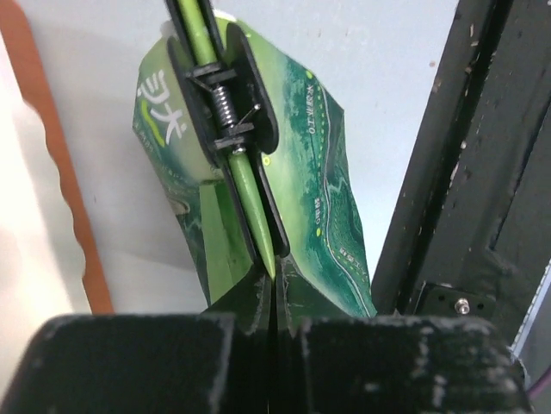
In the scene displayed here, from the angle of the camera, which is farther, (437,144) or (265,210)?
(437,144)

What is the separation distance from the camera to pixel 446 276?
1.087 feet

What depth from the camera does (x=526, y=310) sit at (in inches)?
13.26

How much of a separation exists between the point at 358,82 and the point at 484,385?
297mm

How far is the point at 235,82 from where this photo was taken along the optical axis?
107 mm

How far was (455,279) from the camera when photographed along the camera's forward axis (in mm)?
331

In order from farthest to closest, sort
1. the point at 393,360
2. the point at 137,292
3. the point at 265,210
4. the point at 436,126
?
1. the point at 137,292
2. the point at 436,126
3. the point at 265,210
4. the point at 393,360

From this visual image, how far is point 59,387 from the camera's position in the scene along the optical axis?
0.028m

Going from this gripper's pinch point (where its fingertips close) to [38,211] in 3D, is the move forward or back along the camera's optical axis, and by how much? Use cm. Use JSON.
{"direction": "forward", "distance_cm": 5.1}

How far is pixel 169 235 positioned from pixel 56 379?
30.5cm

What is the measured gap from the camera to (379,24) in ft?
0.925

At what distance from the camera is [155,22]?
0.913 feet

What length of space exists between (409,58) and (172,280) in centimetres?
30.3

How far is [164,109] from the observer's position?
0.420 feet

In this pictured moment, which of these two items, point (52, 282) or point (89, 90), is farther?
point (89, 90)

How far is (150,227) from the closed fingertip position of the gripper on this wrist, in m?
0.211

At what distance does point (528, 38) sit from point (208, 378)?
1.215ft

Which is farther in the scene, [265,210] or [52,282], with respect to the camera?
[52,282]

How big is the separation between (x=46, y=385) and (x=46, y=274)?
21.9 cm

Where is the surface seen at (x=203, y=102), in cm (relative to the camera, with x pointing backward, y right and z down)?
(-10.7, -2.6, -3.5)

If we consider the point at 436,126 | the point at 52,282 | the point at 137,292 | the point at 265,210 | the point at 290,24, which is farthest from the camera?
the point at 137,292

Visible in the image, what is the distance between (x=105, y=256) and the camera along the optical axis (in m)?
0.324

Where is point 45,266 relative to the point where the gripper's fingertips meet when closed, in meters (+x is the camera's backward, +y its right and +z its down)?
(-0.053, -0.147, 0.018)

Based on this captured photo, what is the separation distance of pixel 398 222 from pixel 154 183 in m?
0.236

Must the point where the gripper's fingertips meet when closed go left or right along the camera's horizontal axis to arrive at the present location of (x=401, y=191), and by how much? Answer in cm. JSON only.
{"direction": "right", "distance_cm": 11.5}

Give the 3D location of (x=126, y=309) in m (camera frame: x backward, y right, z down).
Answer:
(-0.336, -0.161, 0.103)

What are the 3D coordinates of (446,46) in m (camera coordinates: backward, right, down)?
(-0.290, 0.144, -0.144)
